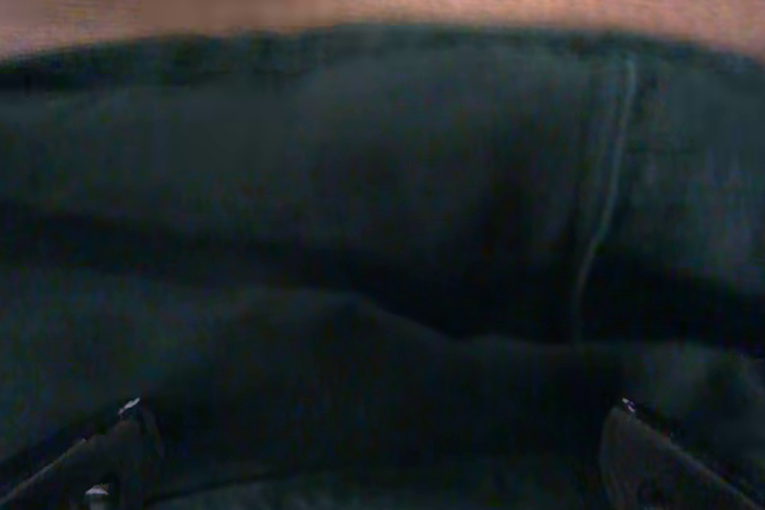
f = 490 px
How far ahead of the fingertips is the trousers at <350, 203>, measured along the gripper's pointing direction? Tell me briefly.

5.4 centimetres.

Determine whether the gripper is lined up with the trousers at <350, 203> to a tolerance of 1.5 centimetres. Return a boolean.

false

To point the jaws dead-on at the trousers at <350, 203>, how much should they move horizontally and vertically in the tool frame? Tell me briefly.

Go 0.7 centimetres to the left and 2.6 centimetres up.

